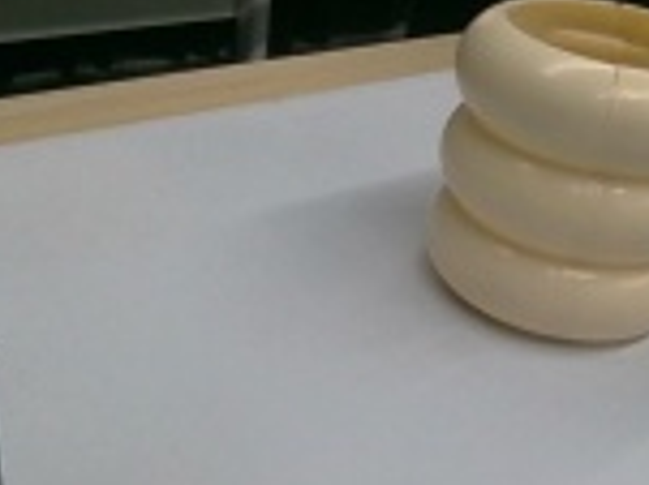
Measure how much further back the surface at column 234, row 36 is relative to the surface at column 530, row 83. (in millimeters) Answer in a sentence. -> The surface at column 234, row 36 is farther from the camera than the surface at column 530, row 83 by 1725 mm.
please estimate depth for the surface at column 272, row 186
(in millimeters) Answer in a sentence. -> The distance between the lens and the surface at column 272, row 186 is 410 mm.
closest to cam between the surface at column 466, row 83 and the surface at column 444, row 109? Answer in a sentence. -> In this photo, of the surface at column 466, row 83 and the surface at column 444, row 109, the one closer to the camera is the surface at column 466, row 83.
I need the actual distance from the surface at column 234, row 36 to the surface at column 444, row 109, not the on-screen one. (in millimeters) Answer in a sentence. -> The straight-line distance between the surface at column 234, row 36 and the surface at column 444, row 109 is 1569 mm.
